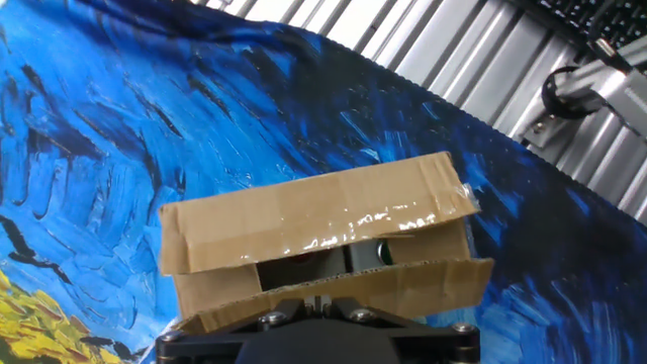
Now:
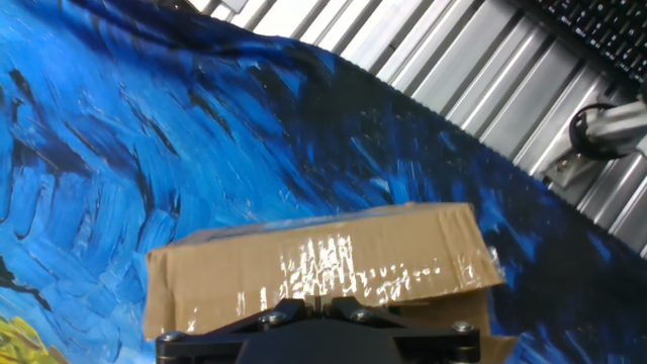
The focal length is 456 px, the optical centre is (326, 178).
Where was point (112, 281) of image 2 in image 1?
[126, 253]
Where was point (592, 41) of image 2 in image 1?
[557, 12]
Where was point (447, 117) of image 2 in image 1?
[428, 89]
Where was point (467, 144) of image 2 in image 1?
[448, 112]
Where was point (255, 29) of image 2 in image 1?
[246, 16]
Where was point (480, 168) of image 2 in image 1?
[462, 134]
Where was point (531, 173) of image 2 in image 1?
[510, 136]
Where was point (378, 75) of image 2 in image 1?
[362, 53]
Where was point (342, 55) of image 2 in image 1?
[327, 36]
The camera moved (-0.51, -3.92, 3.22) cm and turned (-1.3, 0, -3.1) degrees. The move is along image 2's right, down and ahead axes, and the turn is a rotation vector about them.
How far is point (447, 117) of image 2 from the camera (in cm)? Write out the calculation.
Same point in image 1: (428, 89)
Lens distortion: small
Without the rotation = (428, 89) rotated by (1.3, 0, 3.1) degrees = (433, 84)
Parallax in y = 84 - 117 = -33 px
Pixels from centre = 84 - 178 = -94 px
Depth = (focal length * move down - pixels from centre * move ahead) / parallax = (456 * (-3.92) - (-94) * 3.22) / (-33) = (-1787.52 - (-302.68)) / (-33) = -1484.84 / (-33) = 45.0 cm
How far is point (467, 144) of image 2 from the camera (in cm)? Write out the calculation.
Same point in image 1: (448, 112)
Lens distortion: small
Without the rotation = (448, 112) rotated by (1.3, 0, 3.1) degrees = (452, 108)
Parallax in y = 108 - 144 = -36 px
Pixels from centre = 108 - 178 = -70 px
Depth = (focal length * move down - pixels from centre * move ahead) / parallax = (456 * (-3.92) - (-70) * 3.22) / (-36) = (-1787.52 - (-225.4)) / (-36) = -1562.12 / (-36) = 43.4 cm
